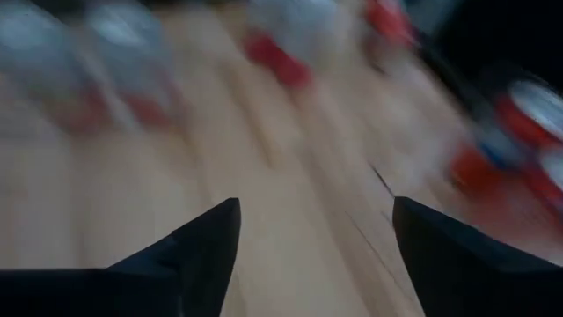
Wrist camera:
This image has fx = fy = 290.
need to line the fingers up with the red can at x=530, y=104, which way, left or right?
right
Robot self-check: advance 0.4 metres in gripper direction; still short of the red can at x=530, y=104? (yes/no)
no
